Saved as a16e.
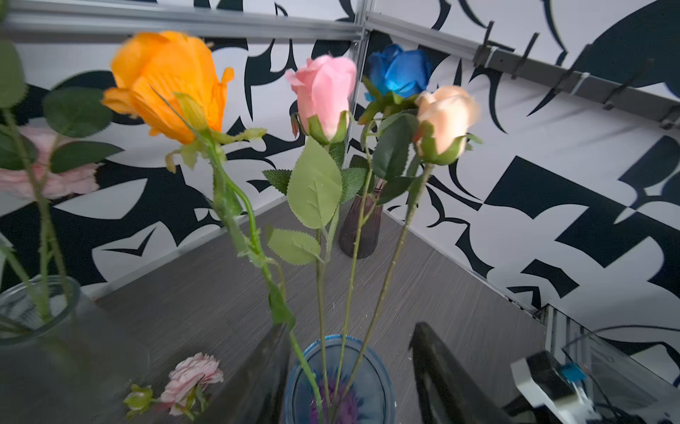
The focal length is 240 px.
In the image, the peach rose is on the left.
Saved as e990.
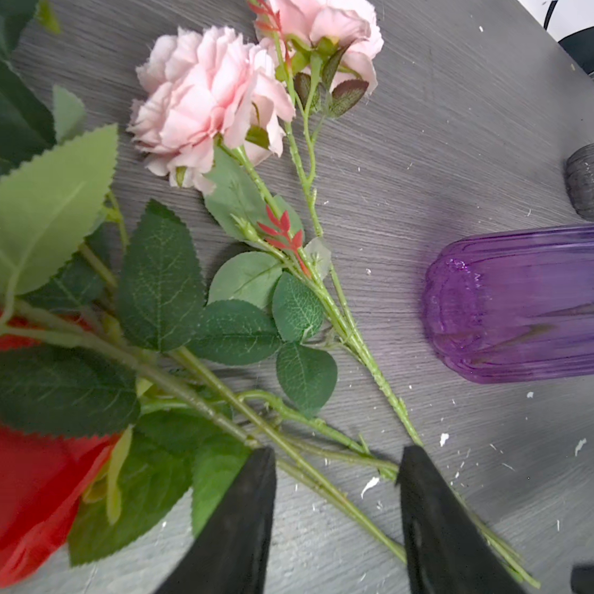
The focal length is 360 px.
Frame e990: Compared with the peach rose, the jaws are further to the right in the image.
